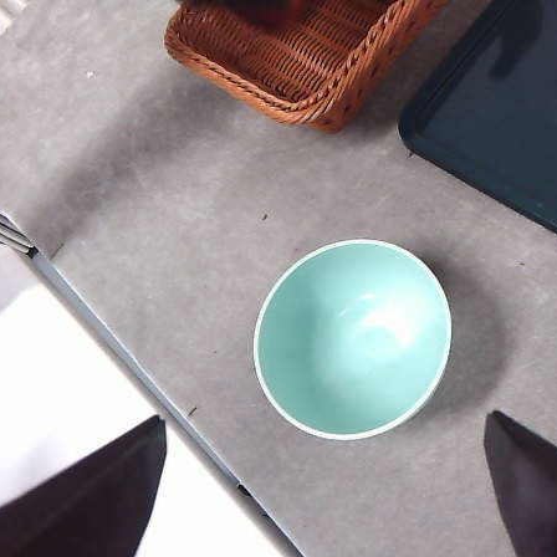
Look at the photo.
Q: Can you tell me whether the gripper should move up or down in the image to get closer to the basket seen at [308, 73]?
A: up
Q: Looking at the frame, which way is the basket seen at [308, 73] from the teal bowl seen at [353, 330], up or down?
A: up
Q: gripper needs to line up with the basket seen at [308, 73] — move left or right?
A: left
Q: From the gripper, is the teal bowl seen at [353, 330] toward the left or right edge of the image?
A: right
